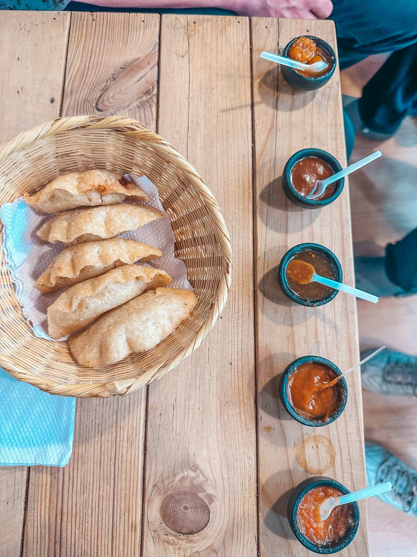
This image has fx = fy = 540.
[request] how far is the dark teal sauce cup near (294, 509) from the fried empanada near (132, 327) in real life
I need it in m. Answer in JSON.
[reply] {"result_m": 0.24}
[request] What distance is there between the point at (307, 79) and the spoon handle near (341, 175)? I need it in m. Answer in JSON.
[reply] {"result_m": 0.12}
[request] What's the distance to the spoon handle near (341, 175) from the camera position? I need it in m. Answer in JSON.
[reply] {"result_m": 0.56}
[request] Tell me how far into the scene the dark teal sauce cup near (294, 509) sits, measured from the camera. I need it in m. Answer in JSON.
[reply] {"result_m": 0.52}
